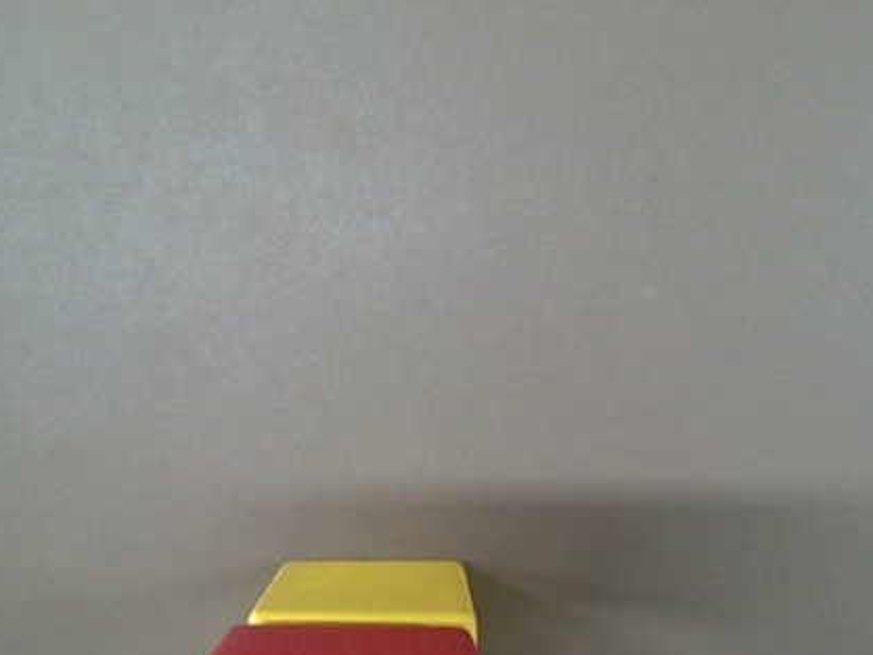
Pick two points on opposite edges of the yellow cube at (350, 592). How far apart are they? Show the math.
Real span ≈ 4.9 cm
Edge pixels: (269, 586), (472, 603)
Span in pixels = sqrt((472 - 269)^2 + (603 - 586)^2) = 204 px
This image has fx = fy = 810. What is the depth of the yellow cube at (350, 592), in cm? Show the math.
Depth = focal length * real span / span in pixels = 810 * 4.9 / 204 = 19.5 cm
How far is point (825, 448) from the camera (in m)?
0.217
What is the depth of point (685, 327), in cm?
21.5
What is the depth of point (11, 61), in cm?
21.3
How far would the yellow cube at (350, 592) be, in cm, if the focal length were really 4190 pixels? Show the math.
Depth = focal length * real span / span in pixels = 4190 * 4.9 / 204 = 100.6 cm
